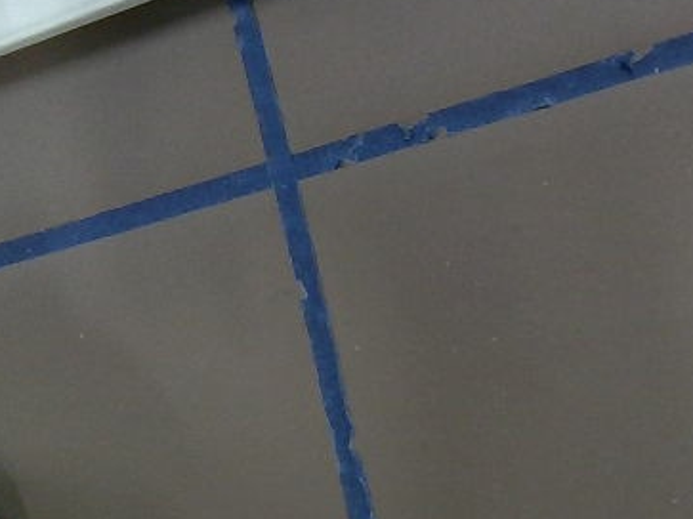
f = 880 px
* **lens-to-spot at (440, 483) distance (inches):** 12.3
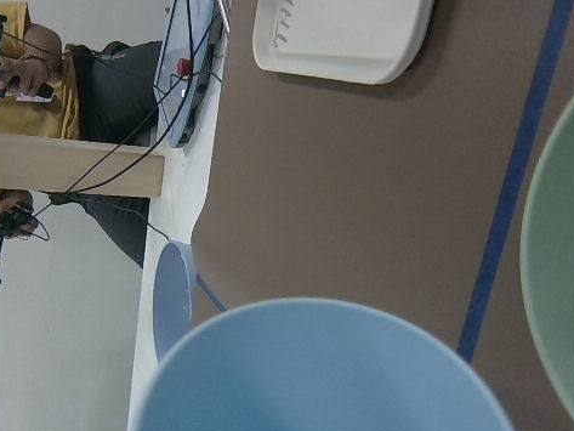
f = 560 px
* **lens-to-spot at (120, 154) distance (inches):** 45.1
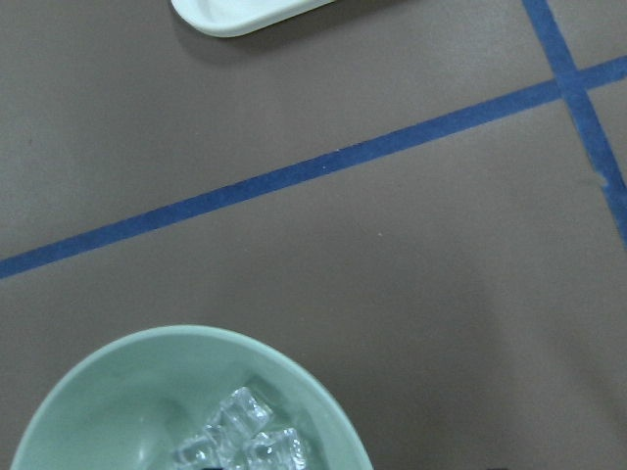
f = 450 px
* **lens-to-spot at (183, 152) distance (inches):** 9.1
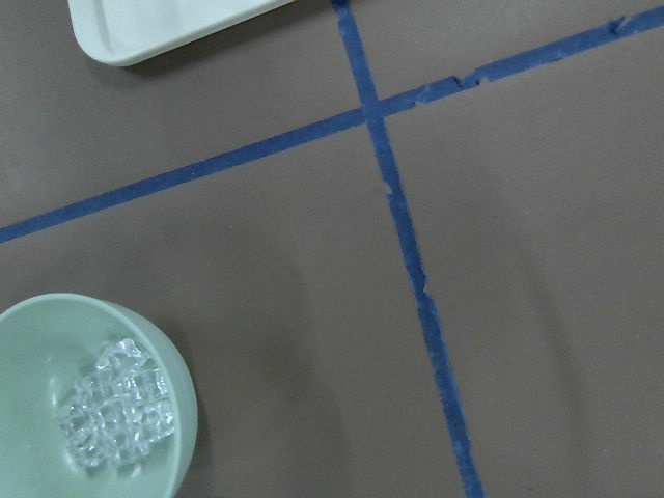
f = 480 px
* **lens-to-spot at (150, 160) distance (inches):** 11.9
